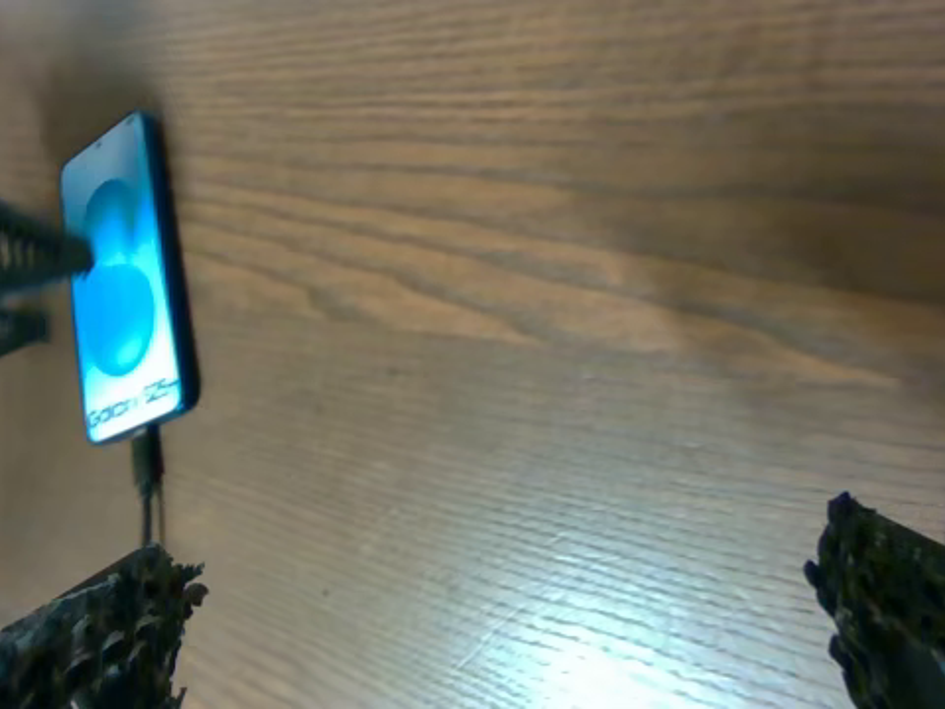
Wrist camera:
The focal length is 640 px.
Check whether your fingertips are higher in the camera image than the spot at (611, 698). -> Yes.
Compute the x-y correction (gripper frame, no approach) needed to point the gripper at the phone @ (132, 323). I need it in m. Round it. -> The gripper should go 0.16 m to the left and 0.04 m down.
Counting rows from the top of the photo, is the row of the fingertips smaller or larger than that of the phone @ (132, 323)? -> The row number is larger for the fingertips.
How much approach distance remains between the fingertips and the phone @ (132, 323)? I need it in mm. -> I'd say 206 mm.
